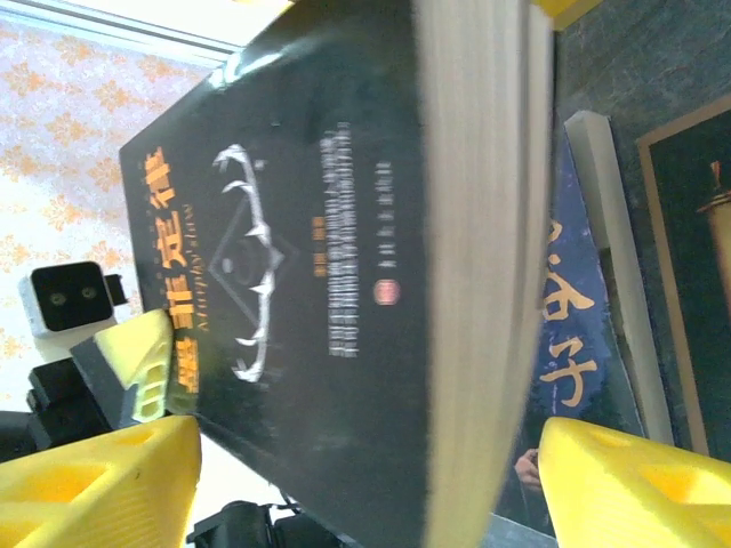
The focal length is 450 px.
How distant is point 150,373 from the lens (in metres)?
0.227

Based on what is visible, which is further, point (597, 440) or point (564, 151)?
point (564, 151)

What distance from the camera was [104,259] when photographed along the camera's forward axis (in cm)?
73.1

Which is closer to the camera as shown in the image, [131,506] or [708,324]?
[131,506]

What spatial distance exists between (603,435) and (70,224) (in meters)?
0.832

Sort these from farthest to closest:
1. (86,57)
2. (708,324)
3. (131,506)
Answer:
(86,57)
(708,324)
(131,506)

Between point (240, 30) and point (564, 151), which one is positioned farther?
point (240, 30)

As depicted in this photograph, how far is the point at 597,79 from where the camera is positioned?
0.232 metres

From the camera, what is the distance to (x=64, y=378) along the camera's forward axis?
252mm

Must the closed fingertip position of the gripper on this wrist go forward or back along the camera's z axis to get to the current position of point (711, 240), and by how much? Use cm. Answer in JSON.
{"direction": "forward", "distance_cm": 7.7}

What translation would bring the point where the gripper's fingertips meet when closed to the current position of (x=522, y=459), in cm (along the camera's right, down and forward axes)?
(8.4, 6.9, 15.2)

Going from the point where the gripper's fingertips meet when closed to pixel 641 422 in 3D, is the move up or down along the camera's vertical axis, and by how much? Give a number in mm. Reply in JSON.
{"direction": "down", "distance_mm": 30}

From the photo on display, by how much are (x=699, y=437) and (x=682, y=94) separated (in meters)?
0.145

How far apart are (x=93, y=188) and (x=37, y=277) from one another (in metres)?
0.548

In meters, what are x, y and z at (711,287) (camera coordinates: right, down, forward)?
(0.131, 0.006, 0.170)

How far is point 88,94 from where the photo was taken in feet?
2.465

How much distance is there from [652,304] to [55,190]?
830 mm

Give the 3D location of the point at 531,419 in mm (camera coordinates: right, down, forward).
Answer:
(90, 83, 246)

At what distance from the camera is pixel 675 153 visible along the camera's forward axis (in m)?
0.183

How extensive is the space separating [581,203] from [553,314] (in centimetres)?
6.0

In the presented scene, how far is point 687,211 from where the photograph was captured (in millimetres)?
178

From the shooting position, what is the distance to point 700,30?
18.9 cm

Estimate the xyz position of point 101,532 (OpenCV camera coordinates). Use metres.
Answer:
(-0.037, 0.036, 0.061)

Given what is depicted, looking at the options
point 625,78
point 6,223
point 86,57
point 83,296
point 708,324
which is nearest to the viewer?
point 708,324

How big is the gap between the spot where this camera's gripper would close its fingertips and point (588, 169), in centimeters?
17.6

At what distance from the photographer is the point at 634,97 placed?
21.4 centimetres

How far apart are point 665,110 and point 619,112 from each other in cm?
2.3
